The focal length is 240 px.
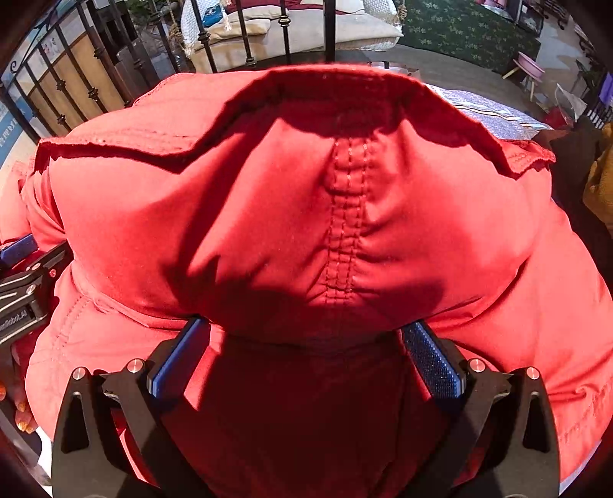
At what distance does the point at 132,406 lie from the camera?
0.043 meters

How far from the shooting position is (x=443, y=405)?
0.061 m

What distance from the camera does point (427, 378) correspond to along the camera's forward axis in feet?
0.260

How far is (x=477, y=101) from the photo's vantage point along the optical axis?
22.0 centimetres

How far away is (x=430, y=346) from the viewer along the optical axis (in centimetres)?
7.9

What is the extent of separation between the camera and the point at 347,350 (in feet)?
0.369

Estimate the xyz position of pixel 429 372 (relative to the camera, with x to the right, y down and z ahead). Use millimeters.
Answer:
(51, 51, 78)

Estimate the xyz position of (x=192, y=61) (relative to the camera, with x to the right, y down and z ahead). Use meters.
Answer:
(-0.517, -0.862, 0.731)

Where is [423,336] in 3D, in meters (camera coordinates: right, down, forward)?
(0.049, 0.036, 0.085)

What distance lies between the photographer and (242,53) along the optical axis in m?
0.773

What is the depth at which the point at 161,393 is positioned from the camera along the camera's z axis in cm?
6.0

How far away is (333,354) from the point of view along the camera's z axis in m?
0.112
